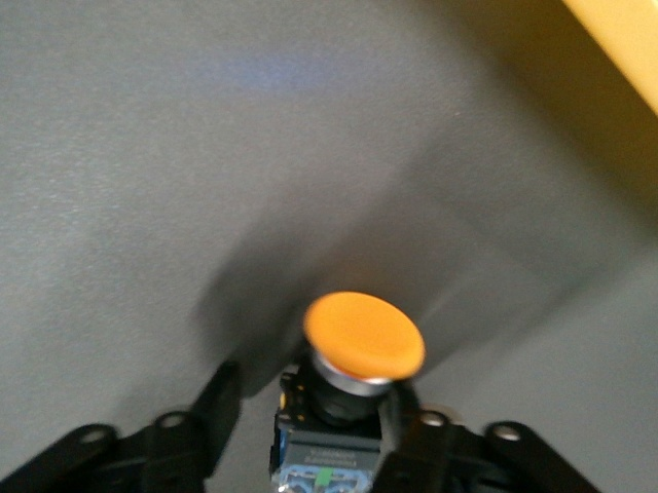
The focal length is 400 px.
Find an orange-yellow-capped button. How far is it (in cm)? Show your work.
Location: (364, 336)
Opposite edges: (309, 309), (420, 364)
Span in the image = √((420 - 309)² + (364 - 309)²) = 124 px
Real span ≈ 3.9 cm
Distance from the camera = focal length × real span / span in the image = 400 × 3.9 / 124 = 12.6 cm
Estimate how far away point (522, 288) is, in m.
0.153
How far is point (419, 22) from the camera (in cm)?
11.6
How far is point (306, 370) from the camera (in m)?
0.132
